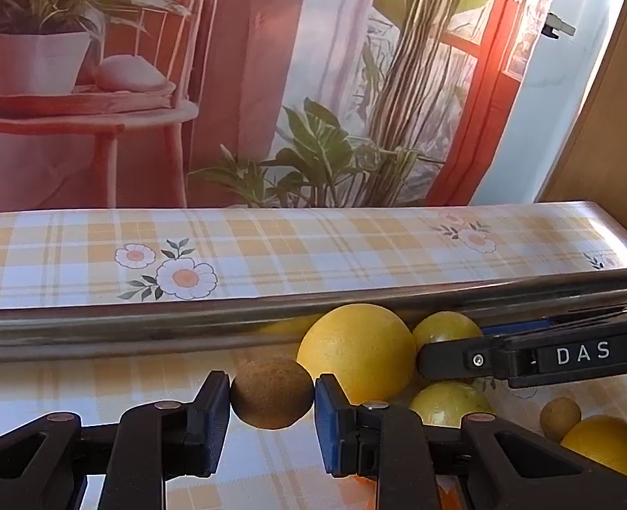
Depth-wise, which is further back, the spot at [540, 306] or the spot at [432, 197]?
A. the spot at [540, 306]
B. the spot at [432, 197]
B
The spot at [319, 383] is how far from the camera?
A. 139 mm
B. 286 mm
A
camera to the spot at [464, 90] distance pls
A. 1448 mm
B. 690 mm
C. 6372 mm
D. 3037 mm
B
What's the extra depth of the spot at [424, 66] beyond the spot at [185, 380]?
A. 606 mm
B. 414 mm
B
